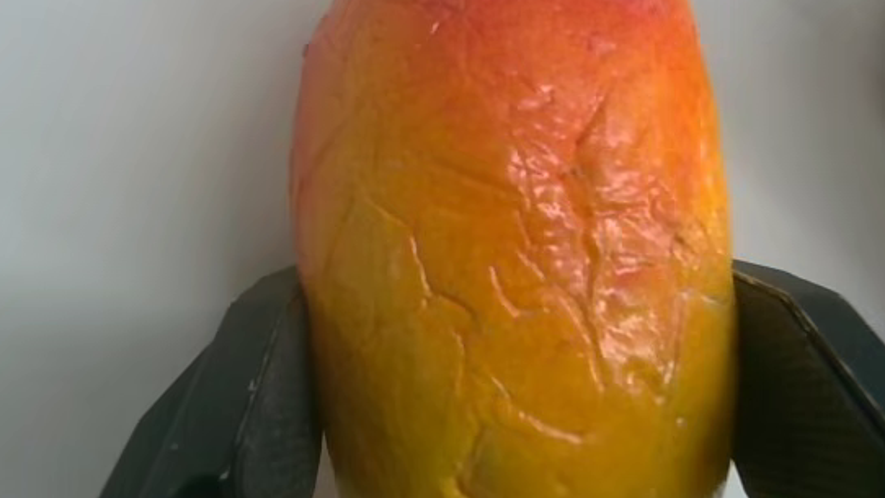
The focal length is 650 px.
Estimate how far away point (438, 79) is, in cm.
6.9
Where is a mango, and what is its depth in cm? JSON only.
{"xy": [510, 209], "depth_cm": 6.5}
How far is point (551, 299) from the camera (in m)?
0.064
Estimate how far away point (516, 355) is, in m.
0.063
